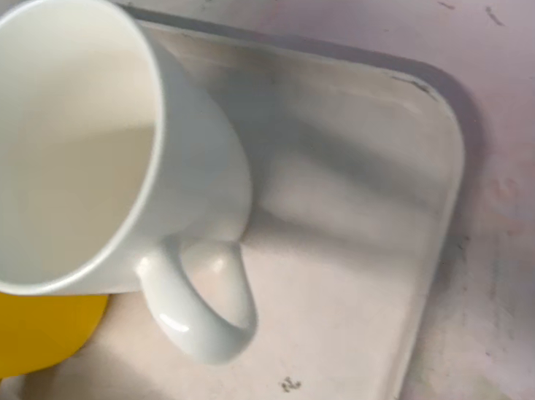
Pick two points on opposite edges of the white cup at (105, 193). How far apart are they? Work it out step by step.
Physical span ≈ 6.6 cm
Opposite edges: (70, 293), (158, 45)
Span in the image = √((158 − 70)² + (293 − 45)²) = 263 px
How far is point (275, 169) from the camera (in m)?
0.224
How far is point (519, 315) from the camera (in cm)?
18.6
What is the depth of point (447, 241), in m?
0.198
